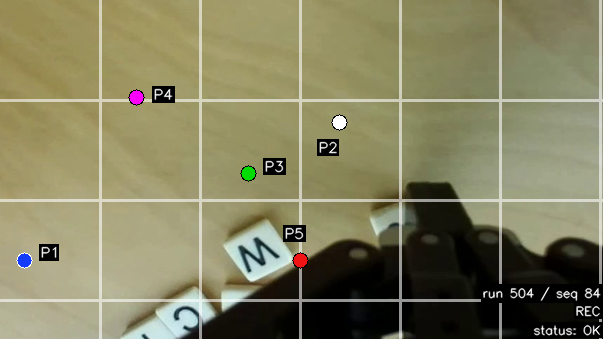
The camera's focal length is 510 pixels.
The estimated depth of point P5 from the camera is 7.4 inches.
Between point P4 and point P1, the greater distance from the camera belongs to point P1.
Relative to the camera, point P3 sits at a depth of 7.0 inches.
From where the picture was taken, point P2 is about 6.6 inches away.
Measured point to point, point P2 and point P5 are 2.1 inches apart.
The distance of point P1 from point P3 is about 3.7 inches.
